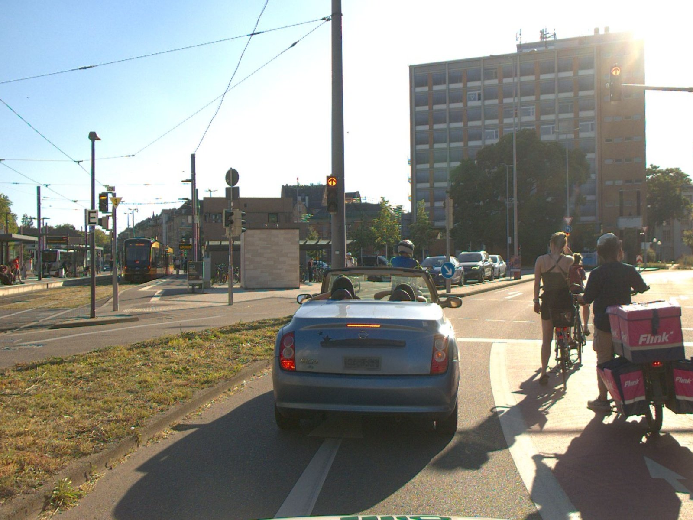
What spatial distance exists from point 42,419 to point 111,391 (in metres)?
1.03

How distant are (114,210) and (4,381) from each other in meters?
14.1

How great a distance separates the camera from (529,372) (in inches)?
369

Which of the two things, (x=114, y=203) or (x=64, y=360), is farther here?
(x=114, y=203)

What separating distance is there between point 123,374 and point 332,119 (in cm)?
949

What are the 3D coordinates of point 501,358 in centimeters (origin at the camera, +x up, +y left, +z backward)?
(-144, -239, -1072)

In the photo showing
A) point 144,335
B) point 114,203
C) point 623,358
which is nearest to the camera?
point 623,358

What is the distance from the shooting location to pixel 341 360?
18.9 ft

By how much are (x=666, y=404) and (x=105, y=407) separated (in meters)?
5.05

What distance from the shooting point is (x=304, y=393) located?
226 inches

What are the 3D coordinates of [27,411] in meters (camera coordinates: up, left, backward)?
(-1.33, 2.95, -6.51)

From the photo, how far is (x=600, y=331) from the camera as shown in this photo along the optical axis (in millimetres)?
7174

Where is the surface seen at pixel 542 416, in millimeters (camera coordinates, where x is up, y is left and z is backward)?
(-1447, -1896, -6754)

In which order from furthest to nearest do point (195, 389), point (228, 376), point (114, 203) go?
1. point (114, 203)
2. point (228, 376)
3. point (195, 389)

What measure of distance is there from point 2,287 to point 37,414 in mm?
37539

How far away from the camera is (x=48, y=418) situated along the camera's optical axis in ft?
20.5

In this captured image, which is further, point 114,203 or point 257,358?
point 114,203

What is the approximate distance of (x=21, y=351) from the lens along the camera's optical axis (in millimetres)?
12309

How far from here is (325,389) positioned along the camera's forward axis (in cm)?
572

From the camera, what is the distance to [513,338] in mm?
13207

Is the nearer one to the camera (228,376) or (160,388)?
(160,388)

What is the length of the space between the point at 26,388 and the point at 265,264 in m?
26.9

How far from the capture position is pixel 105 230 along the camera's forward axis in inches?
728
